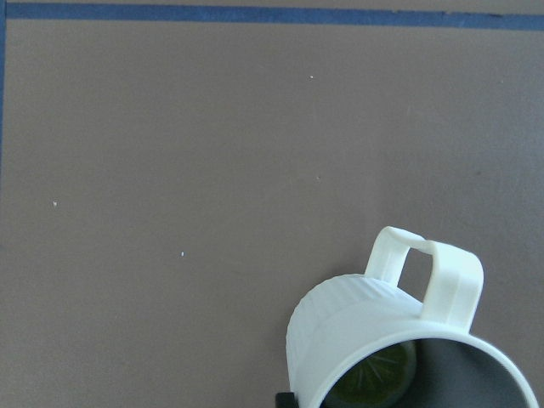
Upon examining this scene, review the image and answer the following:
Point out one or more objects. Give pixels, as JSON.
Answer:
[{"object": "lemon", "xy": [374, 381]}]

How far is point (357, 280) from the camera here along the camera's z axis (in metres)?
0.225

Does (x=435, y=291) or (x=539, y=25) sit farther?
(x=539, y=25)

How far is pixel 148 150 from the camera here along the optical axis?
0.231 m

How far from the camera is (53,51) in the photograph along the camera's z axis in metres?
0.231

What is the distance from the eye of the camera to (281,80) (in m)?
0.235

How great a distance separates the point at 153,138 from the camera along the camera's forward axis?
0.760ft

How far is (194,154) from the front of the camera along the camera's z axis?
232 mm

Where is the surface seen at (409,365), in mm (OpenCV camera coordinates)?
(71, 83, 206)

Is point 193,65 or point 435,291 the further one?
point 193,65

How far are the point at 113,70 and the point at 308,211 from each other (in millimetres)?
141

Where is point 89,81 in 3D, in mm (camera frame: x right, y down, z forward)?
(-107, -73, 231)

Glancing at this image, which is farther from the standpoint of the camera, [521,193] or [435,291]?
[521,193]

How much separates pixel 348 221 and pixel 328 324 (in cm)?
7.5

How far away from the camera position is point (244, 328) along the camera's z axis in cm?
23.0

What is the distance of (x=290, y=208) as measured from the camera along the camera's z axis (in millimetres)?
233

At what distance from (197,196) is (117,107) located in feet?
0.230

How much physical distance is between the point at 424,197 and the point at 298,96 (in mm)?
96
